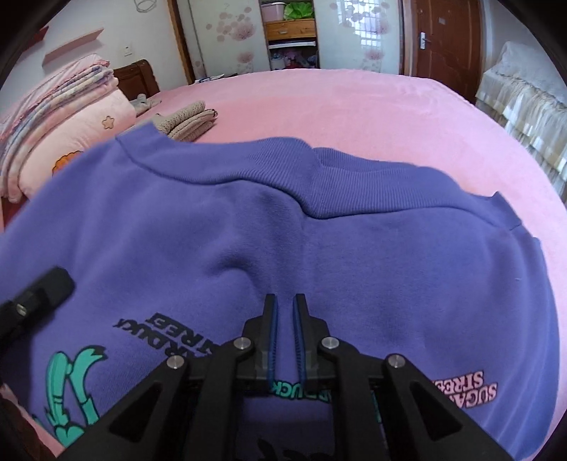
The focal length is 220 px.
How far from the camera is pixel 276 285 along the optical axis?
0.382 feet

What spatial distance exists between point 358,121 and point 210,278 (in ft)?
1.195

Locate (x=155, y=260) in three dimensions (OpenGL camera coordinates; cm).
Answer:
(-8.7, -1.1, -12.7)

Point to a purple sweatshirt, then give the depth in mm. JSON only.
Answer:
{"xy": [319, 255], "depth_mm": 132}

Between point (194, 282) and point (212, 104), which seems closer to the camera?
point (194, 282)

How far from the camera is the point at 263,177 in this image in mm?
145

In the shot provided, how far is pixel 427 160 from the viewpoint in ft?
0.773

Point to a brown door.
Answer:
(446, 38)

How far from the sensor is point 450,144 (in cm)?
26.1

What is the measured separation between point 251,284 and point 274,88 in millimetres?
737

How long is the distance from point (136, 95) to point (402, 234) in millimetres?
1838

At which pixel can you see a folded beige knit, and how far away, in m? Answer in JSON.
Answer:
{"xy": [191, 118], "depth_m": 0.339}

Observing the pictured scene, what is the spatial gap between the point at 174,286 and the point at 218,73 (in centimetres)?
224.0

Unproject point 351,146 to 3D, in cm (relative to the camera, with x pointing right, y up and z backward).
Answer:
(9.4, 13.5, -27.1)

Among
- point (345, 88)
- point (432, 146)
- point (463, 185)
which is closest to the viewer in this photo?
point (463, 185)

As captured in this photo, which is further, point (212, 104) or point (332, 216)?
point (212, 104)

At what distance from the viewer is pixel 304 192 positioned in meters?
0.150

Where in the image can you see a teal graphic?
(71,382)

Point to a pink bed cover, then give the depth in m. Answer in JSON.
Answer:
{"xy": [354, 106], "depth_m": 0.392}

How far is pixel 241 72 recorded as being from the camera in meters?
1.500

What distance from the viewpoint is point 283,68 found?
1553mm

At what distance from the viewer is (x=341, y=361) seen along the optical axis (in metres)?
0.067
